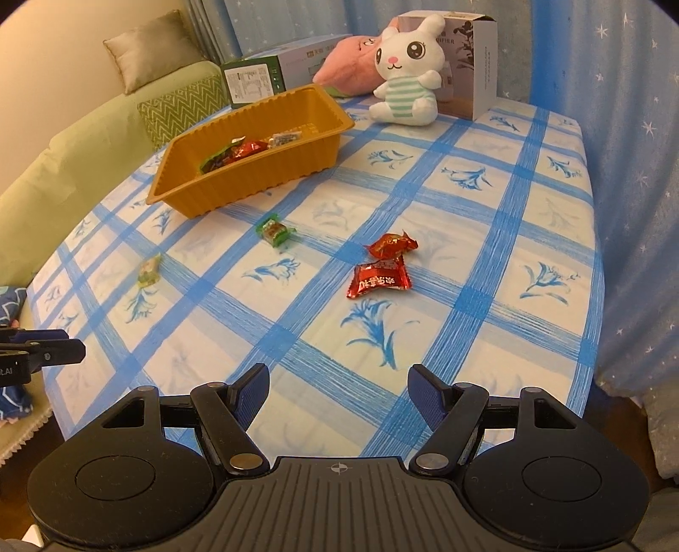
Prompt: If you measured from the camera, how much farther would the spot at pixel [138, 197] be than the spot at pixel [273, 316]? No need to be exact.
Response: 8 in

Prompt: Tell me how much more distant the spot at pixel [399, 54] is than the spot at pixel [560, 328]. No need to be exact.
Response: 6 in

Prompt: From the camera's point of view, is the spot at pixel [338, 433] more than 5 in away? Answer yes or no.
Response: yes

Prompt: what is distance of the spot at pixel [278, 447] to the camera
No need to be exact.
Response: 8 in

